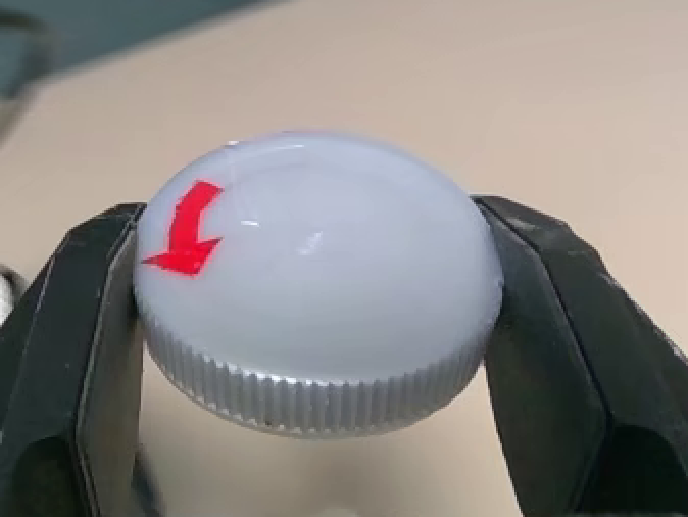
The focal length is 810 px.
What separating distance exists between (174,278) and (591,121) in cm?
52.5

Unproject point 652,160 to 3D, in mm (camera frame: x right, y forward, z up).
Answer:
(192, 533, 63)

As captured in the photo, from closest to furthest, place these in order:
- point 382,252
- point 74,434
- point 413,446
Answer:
point 74,434, point 382,252, point 413,446

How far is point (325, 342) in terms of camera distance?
104mm

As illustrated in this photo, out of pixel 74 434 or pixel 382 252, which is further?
pixel 382 252

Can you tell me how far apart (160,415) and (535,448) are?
0.314 metres

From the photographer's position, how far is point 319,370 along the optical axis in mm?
101

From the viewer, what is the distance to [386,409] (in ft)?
0.340

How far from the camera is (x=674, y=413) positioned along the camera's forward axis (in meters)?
0.086

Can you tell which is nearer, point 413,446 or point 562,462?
point 562,462

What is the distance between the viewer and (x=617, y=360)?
3.63 inches

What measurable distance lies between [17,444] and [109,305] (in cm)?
2.5

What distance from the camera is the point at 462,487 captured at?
340 millimetres

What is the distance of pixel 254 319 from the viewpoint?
0.342 ft

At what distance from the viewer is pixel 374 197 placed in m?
0.120

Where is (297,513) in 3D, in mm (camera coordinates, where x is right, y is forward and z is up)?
(-21, 336, -103)

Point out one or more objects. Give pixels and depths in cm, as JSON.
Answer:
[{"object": "round grey cap", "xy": [319, 274], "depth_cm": 11.0}]
